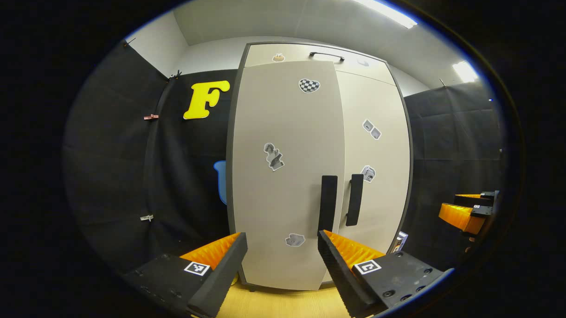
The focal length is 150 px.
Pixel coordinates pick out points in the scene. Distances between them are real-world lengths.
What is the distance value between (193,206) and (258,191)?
2.085ft

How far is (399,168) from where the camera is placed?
31.7 centimetres

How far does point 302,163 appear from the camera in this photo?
28.0 cm

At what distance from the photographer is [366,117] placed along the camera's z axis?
32.0cm

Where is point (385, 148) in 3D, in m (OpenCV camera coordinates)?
(0.265, -0.035, 0.318)

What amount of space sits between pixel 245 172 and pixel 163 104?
888 millimetres

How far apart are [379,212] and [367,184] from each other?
0.355ft

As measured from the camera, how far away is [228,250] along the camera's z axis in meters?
0.098

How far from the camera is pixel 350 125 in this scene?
0.316 metres

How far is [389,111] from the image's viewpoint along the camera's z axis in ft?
1.061

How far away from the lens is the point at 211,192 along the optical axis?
70.0 centimetres

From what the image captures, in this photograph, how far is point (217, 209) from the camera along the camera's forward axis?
69.8cm

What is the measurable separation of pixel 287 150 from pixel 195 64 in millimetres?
1111

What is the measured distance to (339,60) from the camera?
12.76 inches

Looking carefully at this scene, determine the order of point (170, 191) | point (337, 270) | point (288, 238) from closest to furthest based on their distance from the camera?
1. point (337, 270)
2. point (288, 238)
3. point (170, 191)

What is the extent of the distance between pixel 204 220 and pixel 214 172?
328 mm

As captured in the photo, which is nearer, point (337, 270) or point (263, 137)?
point (337, 270)

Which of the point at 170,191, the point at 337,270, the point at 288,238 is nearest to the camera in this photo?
the point at 337,270

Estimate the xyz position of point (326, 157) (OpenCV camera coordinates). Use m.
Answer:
(0.084, -0.003, 0.275)

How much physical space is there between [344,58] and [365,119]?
23.9 centimetres

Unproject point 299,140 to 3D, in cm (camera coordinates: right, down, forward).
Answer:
(3.1, -4.1, 28.3)

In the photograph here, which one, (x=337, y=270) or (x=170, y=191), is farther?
(x=170, y=191)
